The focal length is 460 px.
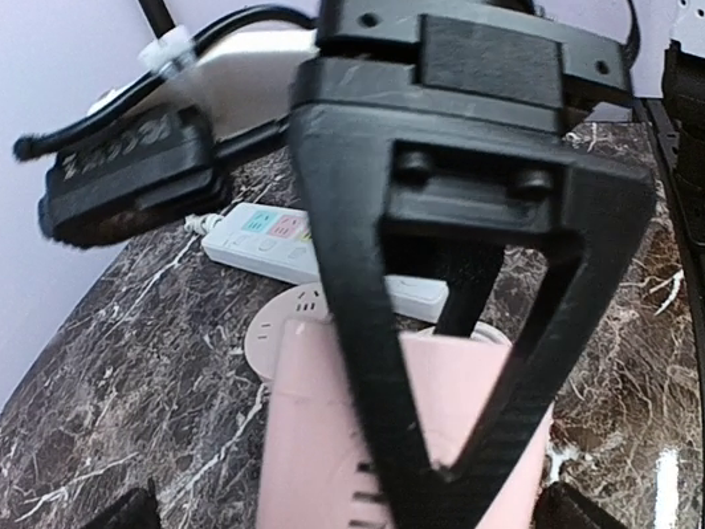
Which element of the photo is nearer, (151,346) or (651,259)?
(651,259)

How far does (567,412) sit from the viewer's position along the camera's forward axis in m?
0.27

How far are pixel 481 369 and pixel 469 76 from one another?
5.3 centimetres

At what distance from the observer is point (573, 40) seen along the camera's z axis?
2.83 inches

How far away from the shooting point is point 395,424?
7.4 centimetres

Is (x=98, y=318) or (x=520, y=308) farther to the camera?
(x=98, y=318)

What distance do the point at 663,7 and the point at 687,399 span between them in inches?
19.69

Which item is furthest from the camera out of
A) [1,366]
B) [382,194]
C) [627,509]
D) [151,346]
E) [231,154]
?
[1,366]

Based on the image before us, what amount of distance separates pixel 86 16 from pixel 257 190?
1.357 feet

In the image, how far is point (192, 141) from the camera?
0.10 metres

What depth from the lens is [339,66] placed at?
0.225 feet

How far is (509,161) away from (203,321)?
42.4 centimetres

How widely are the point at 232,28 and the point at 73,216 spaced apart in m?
0.06

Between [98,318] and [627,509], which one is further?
[98,318]

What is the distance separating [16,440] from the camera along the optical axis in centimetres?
39.2

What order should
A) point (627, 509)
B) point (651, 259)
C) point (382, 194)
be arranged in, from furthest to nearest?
1. point (651, 259)
2. point (627, 509)
3. point (382, 194)

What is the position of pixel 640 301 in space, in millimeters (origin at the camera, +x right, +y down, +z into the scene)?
(225, 27, 306)

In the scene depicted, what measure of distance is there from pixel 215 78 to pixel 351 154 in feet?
0.19

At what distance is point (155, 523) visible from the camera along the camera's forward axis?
0.09 m

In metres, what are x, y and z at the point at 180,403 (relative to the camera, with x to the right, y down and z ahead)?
(-0.153, 0.123, 0.373)

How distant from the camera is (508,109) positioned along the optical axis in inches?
2.74

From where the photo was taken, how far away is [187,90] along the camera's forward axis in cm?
10.3

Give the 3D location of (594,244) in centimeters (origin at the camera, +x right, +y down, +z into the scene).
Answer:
(4.1, -0.4, 7.0)
